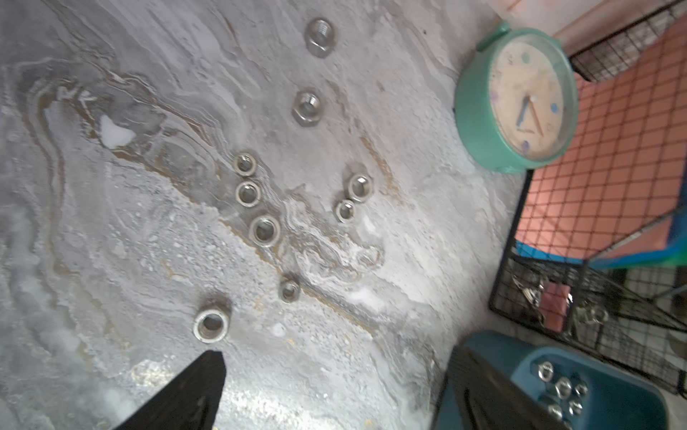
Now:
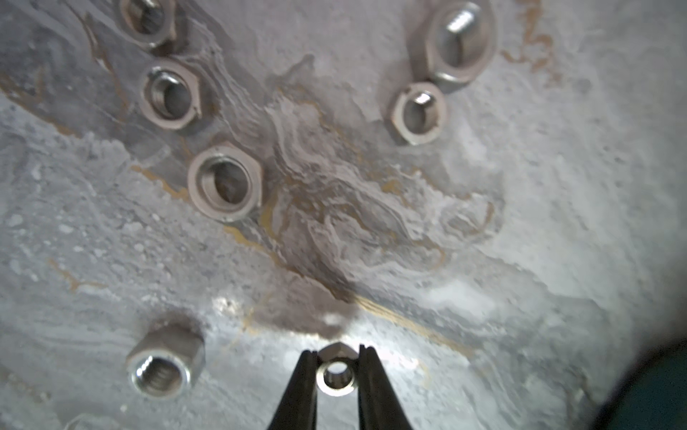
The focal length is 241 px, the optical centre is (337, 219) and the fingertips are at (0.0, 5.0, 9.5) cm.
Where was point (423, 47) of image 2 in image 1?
[347, 188]
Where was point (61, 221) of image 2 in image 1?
[175, 241]
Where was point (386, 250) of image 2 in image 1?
[331, 270]
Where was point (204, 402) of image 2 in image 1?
[222, 354]
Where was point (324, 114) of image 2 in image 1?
[307, 206]
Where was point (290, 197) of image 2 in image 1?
[288, 240]
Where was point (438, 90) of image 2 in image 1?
[353, 203]
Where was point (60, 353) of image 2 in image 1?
[147, 315]
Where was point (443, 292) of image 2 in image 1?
[358, 294]
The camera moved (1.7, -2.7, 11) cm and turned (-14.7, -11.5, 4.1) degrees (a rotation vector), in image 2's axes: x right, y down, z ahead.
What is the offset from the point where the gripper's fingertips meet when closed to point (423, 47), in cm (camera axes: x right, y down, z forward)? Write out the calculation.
Match in image 1: (347, 188)
Lens distortion: small, but non-square pixels can throw off triangulation
Depth by eye ≈ 7.6 cm
Right of the camera ≈ 2.7 cm
Down from the camera ≈ -5.1 cm
Offset = (right, down, depth) - fingertips = (2.7, -5.1, 7.6) - (0.0, 5.0, 9.5) = (2.7, -10.1, -1.9) cm
Would closing now pinch that exact spot? no
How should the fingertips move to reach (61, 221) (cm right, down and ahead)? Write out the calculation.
Match in image 1: (175, 241)
Lens distortion: small
Without the rotation = (175, 241) rotated by (14.7, 11.5, -4.1) degrees = (237, 188)
Shift in x = 237 - 61 = 176 px
Pixels from centre = 237 - 337 = -100 px
Depth = (focal length * move right - pixels from centre * move ahead) / shift = (241 * 1.7 - (-100) * 11) / 176 = (409.7 - (-1100)) / 176 = 1509.7 / 176 = 8.6 cm
Right of the camera = (x - centre x) * depth / focal length = (61 - 337) * 8.6 / 241 = -9.8 cm
Down from the camera = (y - centre y) * depth / focal length = (221 - 219) * 8.6 / 241 = 0.1 cm
Offset = (right, down, depth) - fingertips = (-9.8, 0.1, 8.6) - (0.0, 5.0, 9.5) = (-9.8, -4.9, -0.9) cm
Would closing now pinch that exact spot? no
